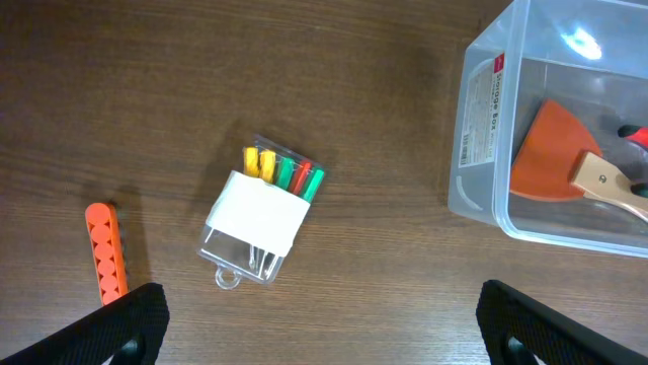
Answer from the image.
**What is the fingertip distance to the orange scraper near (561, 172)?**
about 315 mm

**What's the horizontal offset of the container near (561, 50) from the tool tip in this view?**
right: 218 mm

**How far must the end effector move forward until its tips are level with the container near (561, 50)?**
about 254 mm

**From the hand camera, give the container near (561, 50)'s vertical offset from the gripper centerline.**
up: 50 mm

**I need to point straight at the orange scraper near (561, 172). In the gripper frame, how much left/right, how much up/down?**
right: 225 mm, then down: 55 mm

